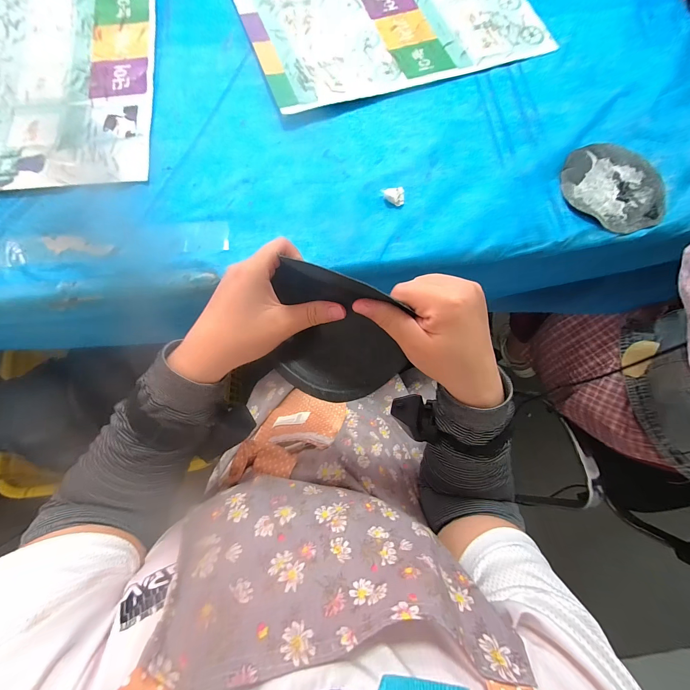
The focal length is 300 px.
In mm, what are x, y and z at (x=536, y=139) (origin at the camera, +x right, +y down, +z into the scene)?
(283, -304, 441)

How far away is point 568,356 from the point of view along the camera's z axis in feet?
1.995

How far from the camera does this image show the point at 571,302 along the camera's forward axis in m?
0.629

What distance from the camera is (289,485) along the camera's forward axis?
307mm

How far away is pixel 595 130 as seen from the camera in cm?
44.3

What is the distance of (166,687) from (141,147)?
22.18 inches

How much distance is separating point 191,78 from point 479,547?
72.1 centimetres

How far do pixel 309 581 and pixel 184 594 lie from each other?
0.261 feet

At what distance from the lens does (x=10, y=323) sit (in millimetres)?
392

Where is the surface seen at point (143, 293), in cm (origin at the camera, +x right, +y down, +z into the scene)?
(-25.6, -6.6, 38.0)

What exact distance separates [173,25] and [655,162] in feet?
2.534

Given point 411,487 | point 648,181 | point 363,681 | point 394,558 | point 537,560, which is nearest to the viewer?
point 363,681

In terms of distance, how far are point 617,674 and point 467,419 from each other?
0.178 metres

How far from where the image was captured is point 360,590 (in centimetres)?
21.0

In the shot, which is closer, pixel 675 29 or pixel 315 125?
pixel 315 125

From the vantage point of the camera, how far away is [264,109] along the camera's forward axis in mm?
446

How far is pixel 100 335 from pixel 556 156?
2.257 ft

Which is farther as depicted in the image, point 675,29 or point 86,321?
point 675,29

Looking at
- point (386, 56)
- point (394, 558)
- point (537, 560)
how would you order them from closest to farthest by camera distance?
point (394, 558) < point (537, 560) < point (386, 56)

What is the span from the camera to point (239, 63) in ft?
1.541

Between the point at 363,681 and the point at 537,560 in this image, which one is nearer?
the point at 363,681

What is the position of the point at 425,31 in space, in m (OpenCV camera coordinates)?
(0.133, -0.514, 0.490)

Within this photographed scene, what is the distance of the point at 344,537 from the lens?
9.69 inches
